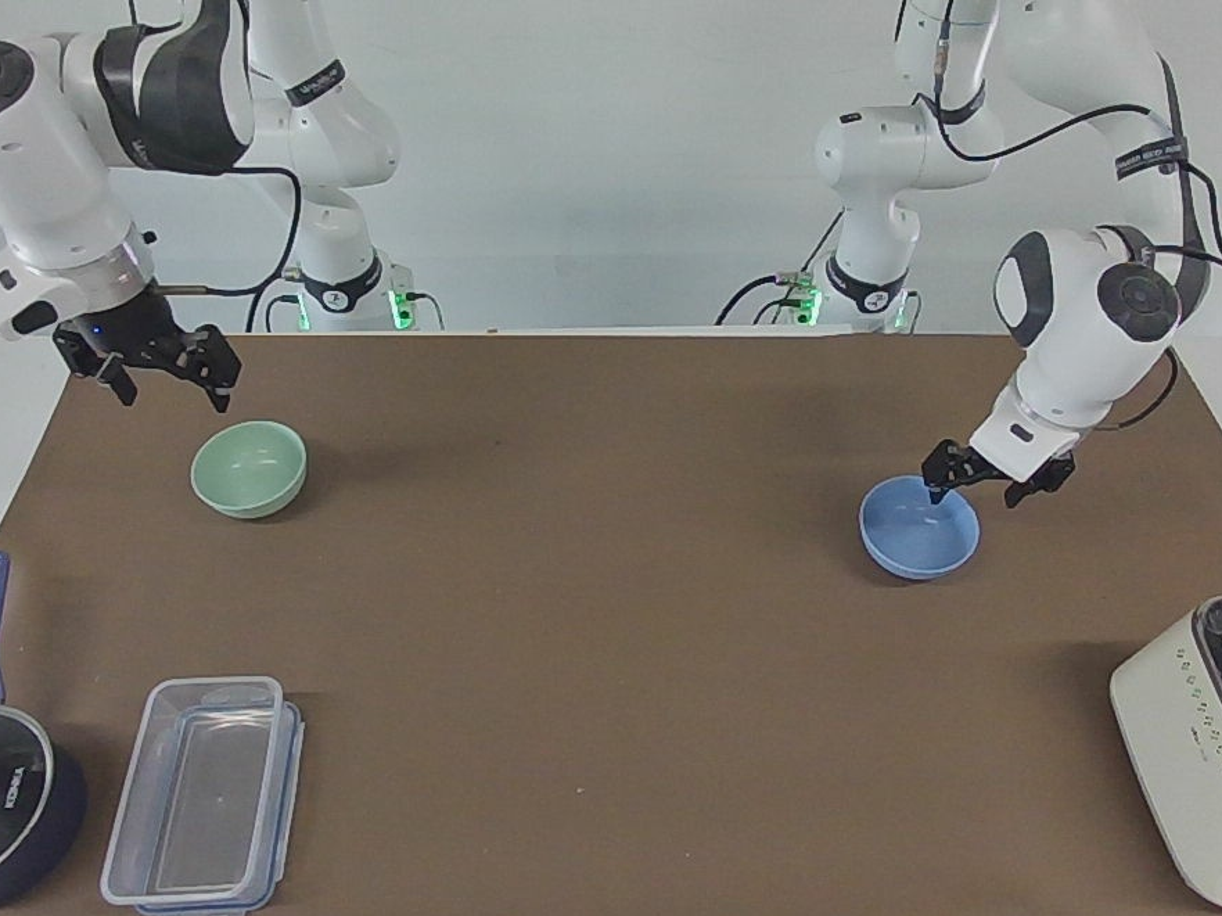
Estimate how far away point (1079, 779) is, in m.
0.880
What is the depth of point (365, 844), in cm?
83.5
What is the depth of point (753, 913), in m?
0.800
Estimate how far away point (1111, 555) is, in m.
1.045
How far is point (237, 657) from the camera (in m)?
0.943
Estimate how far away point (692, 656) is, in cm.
95.7
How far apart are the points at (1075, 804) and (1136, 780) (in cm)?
7.3
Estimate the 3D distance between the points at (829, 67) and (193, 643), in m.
1.440
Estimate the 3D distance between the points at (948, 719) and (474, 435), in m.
0.670
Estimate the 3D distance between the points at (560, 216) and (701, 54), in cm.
43.9
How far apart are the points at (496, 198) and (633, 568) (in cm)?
106.6
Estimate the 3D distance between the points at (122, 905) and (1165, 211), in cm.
115.8
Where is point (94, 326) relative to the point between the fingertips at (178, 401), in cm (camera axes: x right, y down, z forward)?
0.6, -4.4, -14.5
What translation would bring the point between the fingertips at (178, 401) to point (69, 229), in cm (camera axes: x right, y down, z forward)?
3.7, -9.7, -22.6
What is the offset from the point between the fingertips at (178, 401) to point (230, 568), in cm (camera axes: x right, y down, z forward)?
-2.5, 17.9, 17.3
